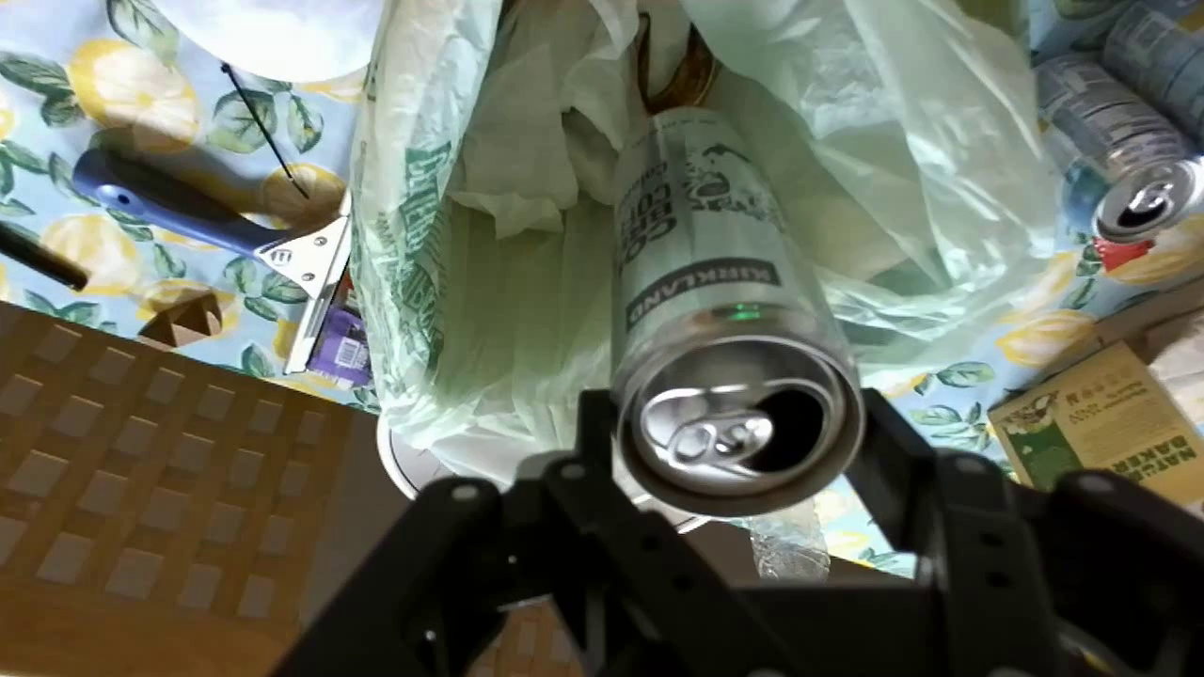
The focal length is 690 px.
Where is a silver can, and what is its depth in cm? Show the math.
Position in the image: (741, 407)
Edge pixels: (614, 339), (817, 284)
Size in pixels = sqrt((817 - 614)**2 + (339 - 284)**2) = 210 px
True size ~ 4.9 cm
Distance = focal length * true size / size in pixels = 690 * 4.9 / 210 = 16.1 cm
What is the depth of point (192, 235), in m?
0.480
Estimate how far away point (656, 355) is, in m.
0.146
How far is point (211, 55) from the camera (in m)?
0.425
